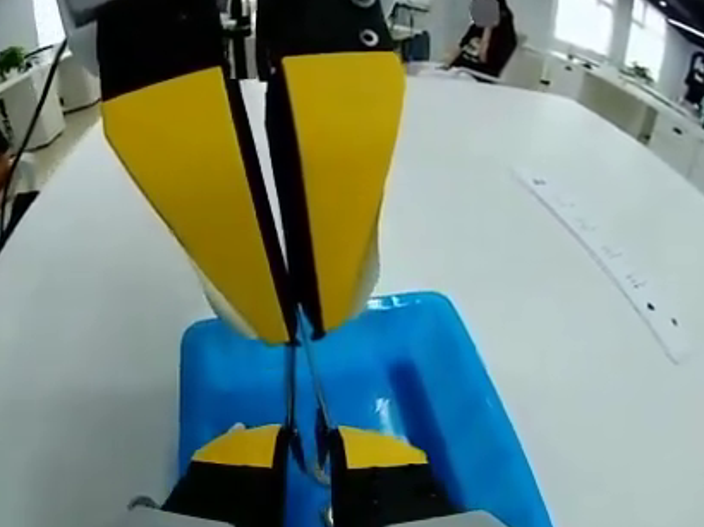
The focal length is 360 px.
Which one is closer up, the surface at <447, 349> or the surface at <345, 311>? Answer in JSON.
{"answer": "surface at <345, 311>"}

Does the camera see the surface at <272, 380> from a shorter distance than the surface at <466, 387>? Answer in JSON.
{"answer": false}

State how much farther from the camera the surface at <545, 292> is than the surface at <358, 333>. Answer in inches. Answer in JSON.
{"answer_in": 3.1}

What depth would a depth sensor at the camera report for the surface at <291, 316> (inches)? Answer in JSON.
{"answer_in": 2.5}

